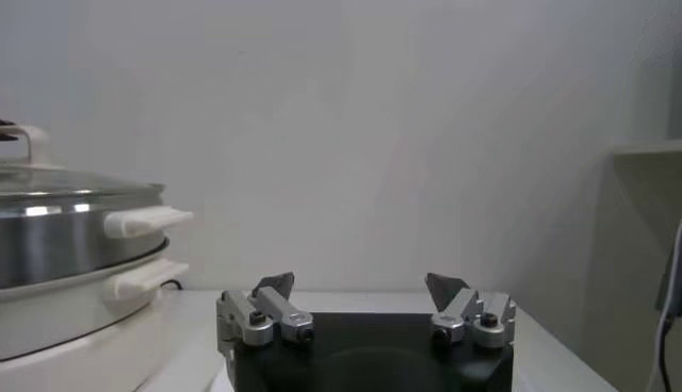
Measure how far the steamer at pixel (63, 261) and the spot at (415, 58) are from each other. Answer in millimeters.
They're about 594 millimeters apart.
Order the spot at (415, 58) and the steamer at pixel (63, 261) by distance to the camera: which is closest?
The closer one is the steamer at pixel (63, 261).
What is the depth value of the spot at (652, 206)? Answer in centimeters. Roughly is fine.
Somewhere near 66 centimeters.
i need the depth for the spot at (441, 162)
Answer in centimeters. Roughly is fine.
About 66 centimeters.
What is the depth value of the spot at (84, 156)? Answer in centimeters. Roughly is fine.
Its depth is about 68 centimeters.
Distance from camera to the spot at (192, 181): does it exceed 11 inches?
Yes
